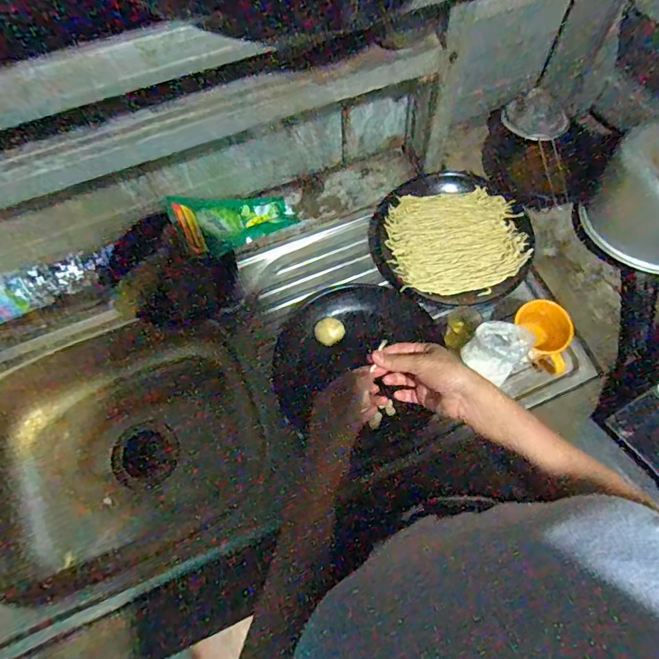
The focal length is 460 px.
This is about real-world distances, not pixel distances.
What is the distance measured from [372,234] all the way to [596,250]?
0.372 metres

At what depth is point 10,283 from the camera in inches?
28.29

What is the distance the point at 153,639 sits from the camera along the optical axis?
55.5cm

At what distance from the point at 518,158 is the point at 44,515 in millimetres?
949

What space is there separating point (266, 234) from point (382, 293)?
0.706ft

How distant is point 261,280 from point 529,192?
470 mm

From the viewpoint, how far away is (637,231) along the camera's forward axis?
2.195 feet

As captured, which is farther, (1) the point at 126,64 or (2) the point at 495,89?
(2) the point at 495,89

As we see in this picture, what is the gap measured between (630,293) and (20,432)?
0.992 metres

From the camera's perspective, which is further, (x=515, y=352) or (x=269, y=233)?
(x=269, y=233)

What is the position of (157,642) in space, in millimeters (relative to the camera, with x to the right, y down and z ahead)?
(-197, 365, 553)

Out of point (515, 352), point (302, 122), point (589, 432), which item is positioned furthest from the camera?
point (302, 122)

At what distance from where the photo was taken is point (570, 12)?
2.174 ft

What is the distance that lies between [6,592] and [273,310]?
524mm

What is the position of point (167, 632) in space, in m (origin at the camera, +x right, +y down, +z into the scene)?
(-0.187, 0.356, 0.556)

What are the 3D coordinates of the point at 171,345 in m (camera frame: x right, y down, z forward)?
(-0.238, 0.024, 0.734)

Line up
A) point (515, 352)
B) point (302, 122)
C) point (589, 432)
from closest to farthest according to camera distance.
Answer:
point (515, 352)
point (589, 432)
point (302, 122)

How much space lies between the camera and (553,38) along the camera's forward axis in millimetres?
690

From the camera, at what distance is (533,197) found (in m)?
0.728

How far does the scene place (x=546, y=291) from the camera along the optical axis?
71.6cm

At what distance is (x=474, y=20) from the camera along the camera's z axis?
2.318 feet

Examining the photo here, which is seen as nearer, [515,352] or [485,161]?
[515,352]

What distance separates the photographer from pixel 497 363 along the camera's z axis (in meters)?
0.567
